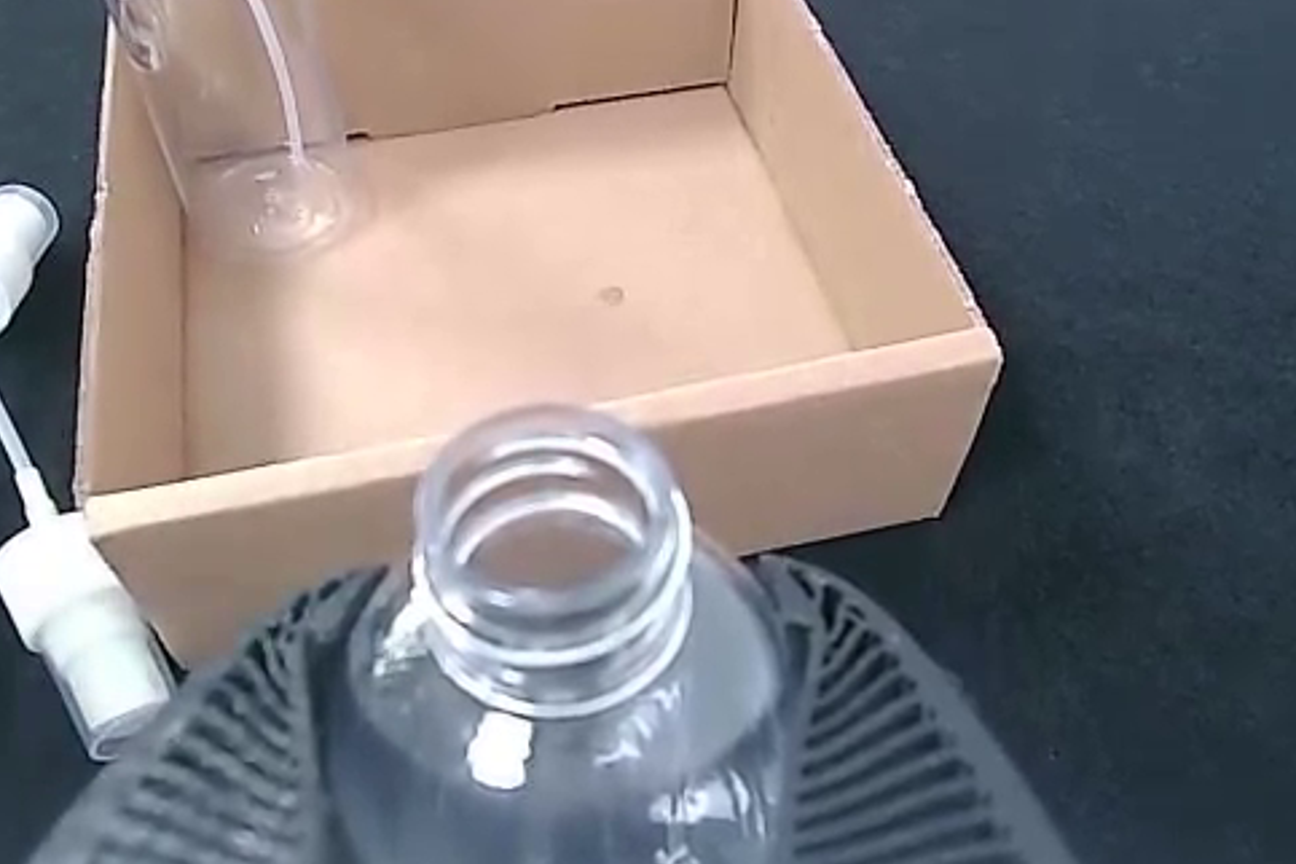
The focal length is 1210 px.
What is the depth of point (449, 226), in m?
0.283
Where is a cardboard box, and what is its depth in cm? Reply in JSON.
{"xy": [648, 216], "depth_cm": 28.3}
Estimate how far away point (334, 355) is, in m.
0.263
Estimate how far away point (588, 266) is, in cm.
27.5
